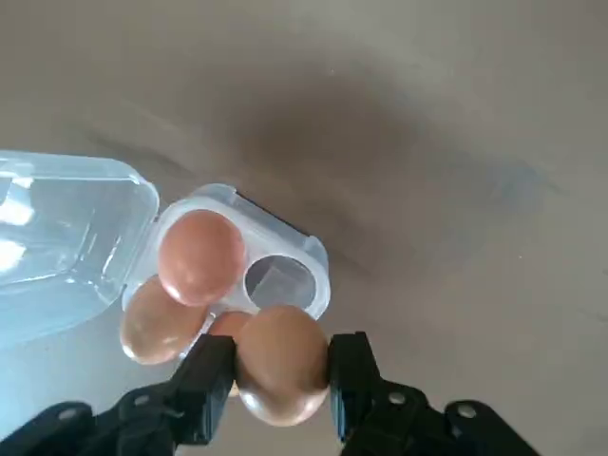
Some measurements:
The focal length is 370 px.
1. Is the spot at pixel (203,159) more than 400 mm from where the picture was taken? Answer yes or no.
no
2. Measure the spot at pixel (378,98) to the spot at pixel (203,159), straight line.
103 mm
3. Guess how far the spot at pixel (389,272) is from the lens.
233 mm
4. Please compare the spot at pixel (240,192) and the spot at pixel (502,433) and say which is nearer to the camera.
the spot at pixel (502,433)
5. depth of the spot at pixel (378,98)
191 mm
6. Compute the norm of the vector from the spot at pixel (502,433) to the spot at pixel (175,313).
164 mm
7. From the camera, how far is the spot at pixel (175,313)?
199 mm
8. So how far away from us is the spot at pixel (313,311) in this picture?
211 mm
